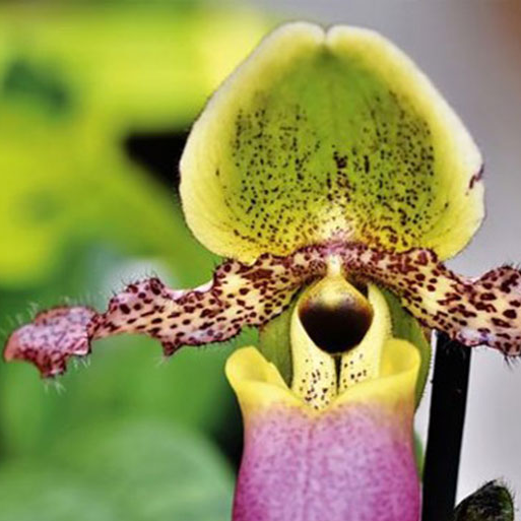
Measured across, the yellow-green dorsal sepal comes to 0.034 m.
